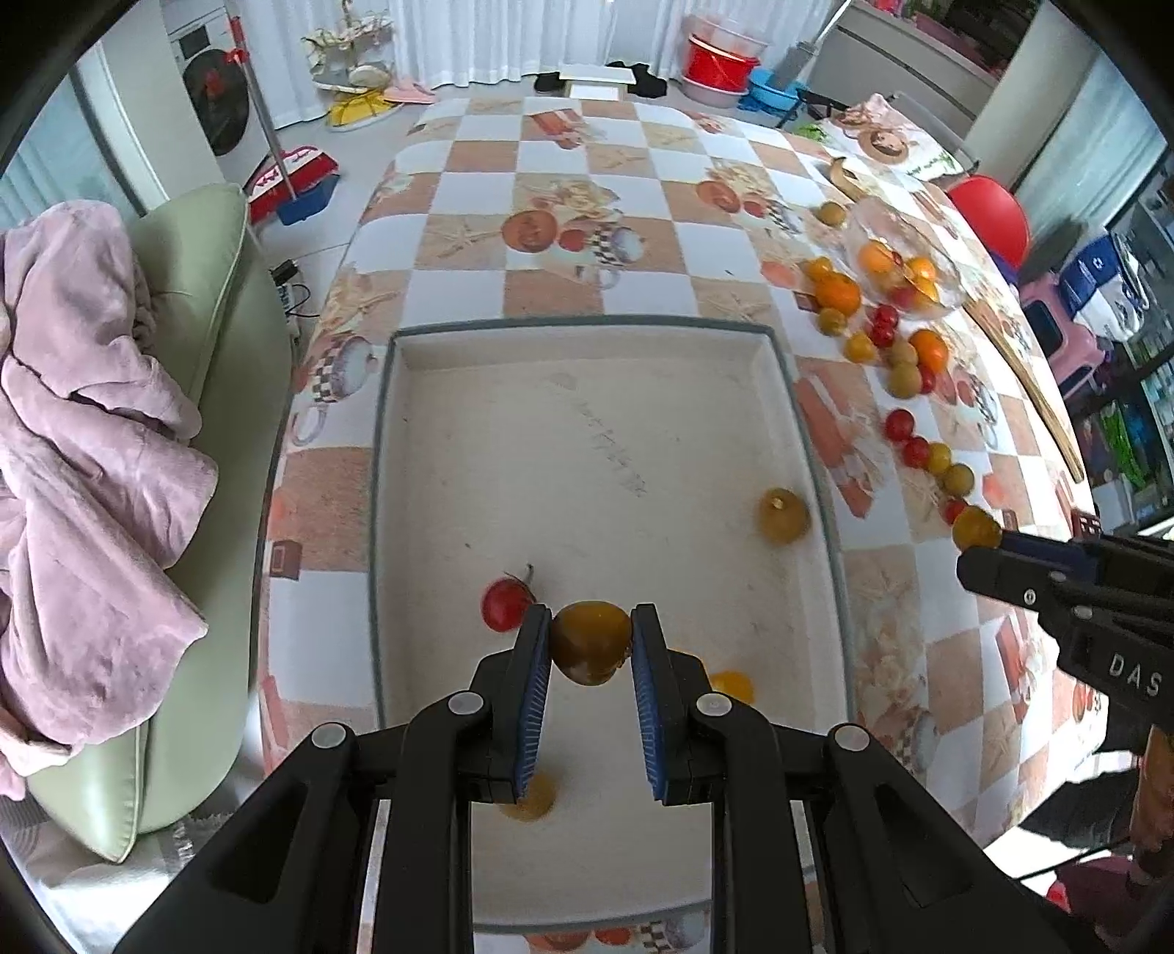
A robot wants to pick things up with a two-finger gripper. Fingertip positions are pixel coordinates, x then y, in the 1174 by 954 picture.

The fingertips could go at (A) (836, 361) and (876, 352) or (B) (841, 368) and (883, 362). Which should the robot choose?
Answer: A

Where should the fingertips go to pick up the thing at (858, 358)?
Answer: [[853, 379], [858, 329]]

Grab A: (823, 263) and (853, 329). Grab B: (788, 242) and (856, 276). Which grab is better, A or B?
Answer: A

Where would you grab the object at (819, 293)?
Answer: [[802, 290], [861, 312]]

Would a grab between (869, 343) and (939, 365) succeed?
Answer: Yes

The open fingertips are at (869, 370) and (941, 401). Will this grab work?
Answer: Yes

